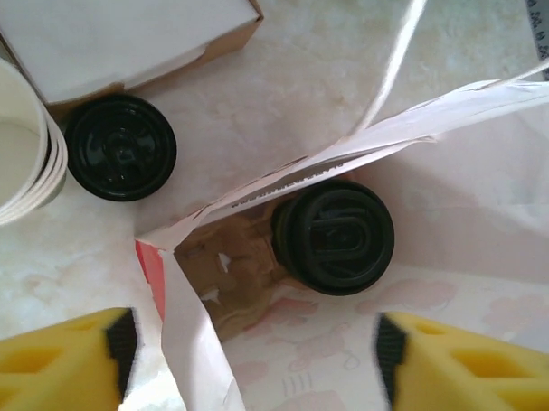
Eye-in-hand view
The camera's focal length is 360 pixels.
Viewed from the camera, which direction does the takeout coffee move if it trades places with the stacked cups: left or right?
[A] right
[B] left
[B]

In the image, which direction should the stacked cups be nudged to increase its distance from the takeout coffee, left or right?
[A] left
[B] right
[A]

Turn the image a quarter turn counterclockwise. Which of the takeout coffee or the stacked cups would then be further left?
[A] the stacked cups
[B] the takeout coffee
[A]

